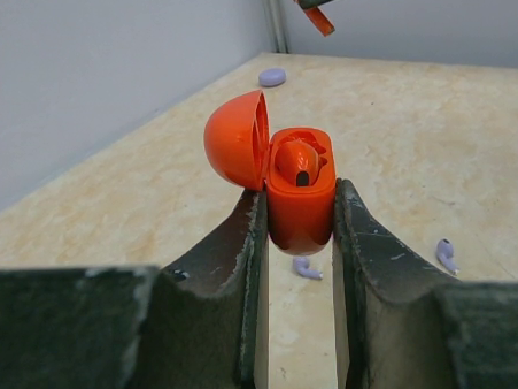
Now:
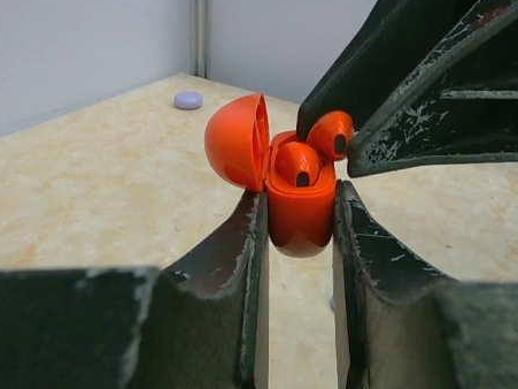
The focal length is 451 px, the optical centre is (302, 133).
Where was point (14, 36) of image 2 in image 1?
[106, 49]
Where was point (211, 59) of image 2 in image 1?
[289, 33]
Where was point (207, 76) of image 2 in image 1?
[288, 51]
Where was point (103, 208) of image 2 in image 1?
[206, 191]
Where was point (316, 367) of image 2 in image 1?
hidden
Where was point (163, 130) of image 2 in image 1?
hidden
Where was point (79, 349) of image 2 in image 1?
on the gripper
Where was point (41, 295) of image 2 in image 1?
on the gripper
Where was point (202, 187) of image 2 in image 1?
hidden
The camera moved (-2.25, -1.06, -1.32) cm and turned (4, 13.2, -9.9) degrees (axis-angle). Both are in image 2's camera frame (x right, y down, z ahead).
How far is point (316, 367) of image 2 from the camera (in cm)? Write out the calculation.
In image 1: hidden, so can't triangulate
Estimated depth ≈ 35.5 cm
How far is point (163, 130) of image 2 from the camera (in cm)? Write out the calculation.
In image 1: hidden, so can't triangulate
Estimated depth ≈ 70.8 cm
